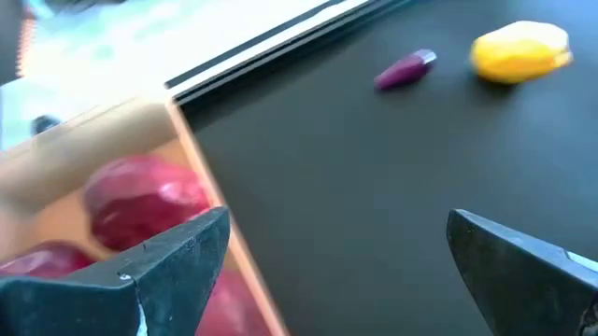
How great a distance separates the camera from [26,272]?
20.7cm

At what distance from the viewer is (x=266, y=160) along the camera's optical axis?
0.297 meters

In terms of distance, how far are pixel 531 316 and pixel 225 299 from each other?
0.160 m

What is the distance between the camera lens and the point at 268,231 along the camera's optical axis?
0.262m

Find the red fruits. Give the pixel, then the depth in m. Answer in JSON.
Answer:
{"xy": [145, 202], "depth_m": 0.216}

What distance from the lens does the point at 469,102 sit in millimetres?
293

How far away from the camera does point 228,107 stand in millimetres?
336

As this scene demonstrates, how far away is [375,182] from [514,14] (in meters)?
0.267

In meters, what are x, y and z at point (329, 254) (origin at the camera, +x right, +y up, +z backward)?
(0.022, -0.067, -0.245)

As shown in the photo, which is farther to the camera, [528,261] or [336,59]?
[336,59]

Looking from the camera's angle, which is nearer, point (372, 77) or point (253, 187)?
point (253, 187)

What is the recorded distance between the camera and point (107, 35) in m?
1.977

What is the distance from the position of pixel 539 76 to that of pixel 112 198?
14.45 inches

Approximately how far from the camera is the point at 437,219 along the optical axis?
0.803ft

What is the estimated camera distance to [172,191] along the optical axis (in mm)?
219

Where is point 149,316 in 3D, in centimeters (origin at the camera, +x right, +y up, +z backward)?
(-3.5, -3.3, -6.8)

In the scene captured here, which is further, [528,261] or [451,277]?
[451,277]

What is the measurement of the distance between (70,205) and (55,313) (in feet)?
1.029
